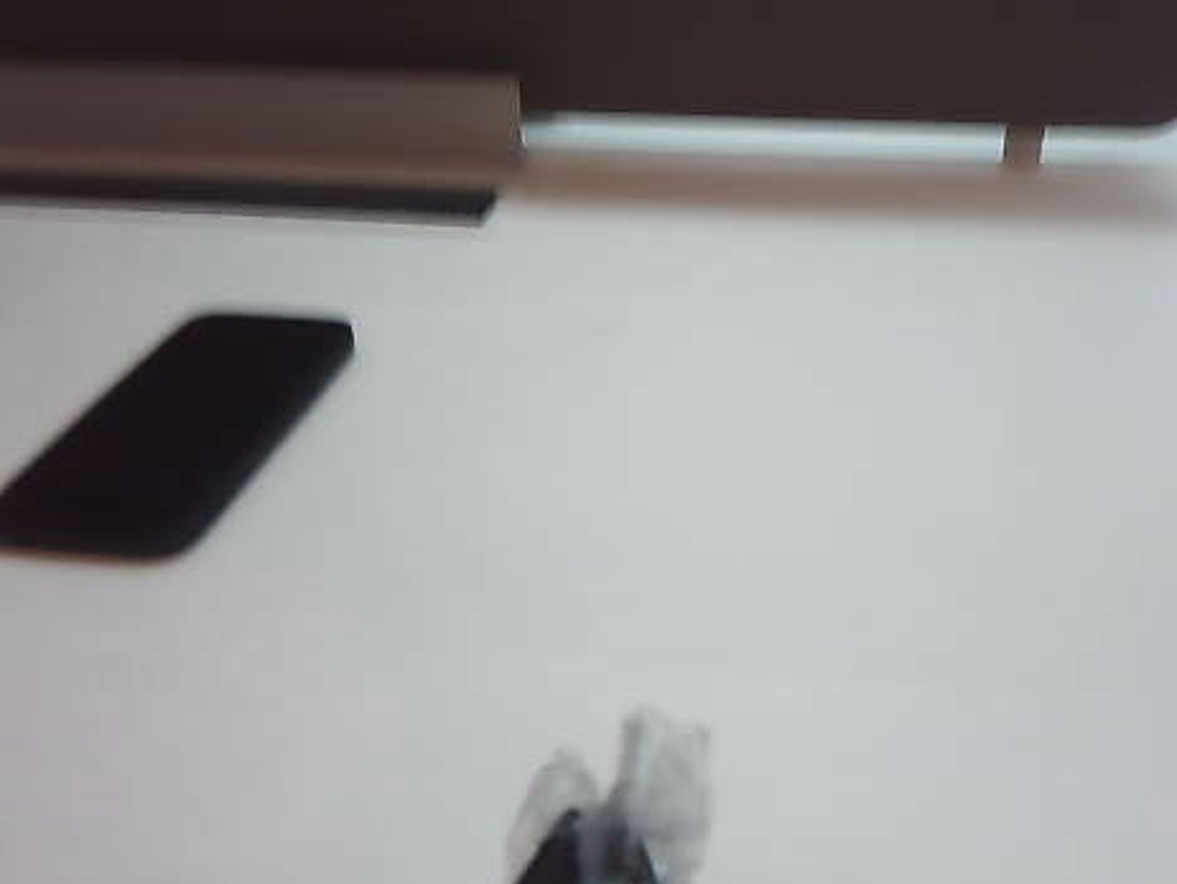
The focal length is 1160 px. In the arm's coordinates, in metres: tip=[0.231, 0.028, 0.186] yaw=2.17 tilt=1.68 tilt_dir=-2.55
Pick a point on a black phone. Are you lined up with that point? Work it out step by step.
Black phone: pixel (166, 431)
Spot straight below the gripper: below the picture
Gap right in the picture ≈ -0.209 m
Gap up in the picture ≈ 0.328 m
Picture right, in the arm's axes = (cos(yaw), sin(yaw)) = (cos(2.17), sin(2.17)) = (-0.564, 0.826)
Picture up, in the arm's axes = (-sin(yaw), cos(yaw)) = (-0.826, -0.564)
Move = gap right × picture right + gap up × picture up = -0.209 × (-0.564, 0.826) + 0.328 × (-0.826, -0.564) = (-0.153, -0.358) m
New position = tip + move = (0.231, 0.028) + (-0.153, -0.358) = (0.078, -0.330) m
Distance to move = √((-0.153)² + (-0.358)²) = 0.389 m
Lined up (within 0.02 m)? 0.389 ≥ 0.02, so no
